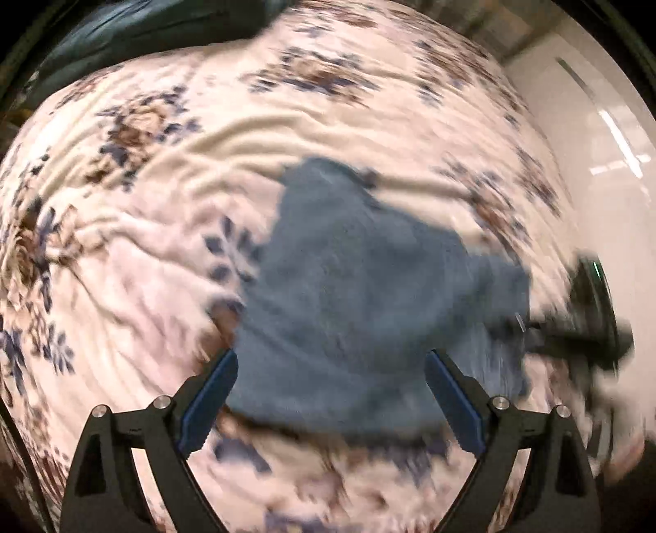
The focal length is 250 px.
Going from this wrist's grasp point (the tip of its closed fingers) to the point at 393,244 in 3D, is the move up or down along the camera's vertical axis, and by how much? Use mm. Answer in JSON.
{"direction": "up", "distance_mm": 71}

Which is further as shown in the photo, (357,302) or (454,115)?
(454,115)

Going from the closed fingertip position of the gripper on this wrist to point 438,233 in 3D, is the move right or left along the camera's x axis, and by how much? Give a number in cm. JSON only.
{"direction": "right", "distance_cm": 13.0}

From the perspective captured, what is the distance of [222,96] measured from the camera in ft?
1.031

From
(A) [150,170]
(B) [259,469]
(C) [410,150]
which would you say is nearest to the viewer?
(B) [259,469]

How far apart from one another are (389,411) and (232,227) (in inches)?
10.39

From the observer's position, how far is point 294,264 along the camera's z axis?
242mm

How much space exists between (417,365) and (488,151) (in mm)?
441

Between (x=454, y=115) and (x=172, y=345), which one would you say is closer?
(x=172, y=345)

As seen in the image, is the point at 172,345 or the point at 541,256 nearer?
the point at 172,345

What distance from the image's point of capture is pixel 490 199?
365mm

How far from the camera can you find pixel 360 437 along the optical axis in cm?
22.0

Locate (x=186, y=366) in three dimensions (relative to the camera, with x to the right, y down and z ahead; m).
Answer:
(-0.159, 0.096, 0.237)

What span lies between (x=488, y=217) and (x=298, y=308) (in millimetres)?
342

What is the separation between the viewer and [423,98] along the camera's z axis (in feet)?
1.364

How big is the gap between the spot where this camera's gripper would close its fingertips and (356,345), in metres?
0.103

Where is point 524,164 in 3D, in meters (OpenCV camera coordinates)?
(0.436, -0.260, 0.403)

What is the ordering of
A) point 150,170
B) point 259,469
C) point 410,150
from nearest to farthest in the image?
1. point 259,469
2. point 150,170
3. point 410,150

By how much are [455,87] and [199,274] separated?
0.662 metres

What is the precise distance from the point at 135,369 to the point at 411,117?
587 mm

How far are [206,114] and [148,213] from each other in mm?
178

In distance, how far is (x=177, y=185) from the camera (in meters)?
0.276

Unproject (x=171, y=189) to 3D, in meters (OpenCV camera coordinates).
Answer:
(-0.211, -0.119, 0.274)

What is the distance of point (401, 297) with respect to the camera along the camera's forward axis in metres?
0.245

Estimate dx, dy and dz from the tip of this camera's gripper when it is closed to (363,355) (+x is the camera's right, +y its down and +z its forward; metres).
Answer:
(0.031, 0.035, 0.097)

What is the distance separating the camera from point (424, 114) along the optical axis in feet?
1.314

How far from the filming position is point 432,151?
38.1 centimetres
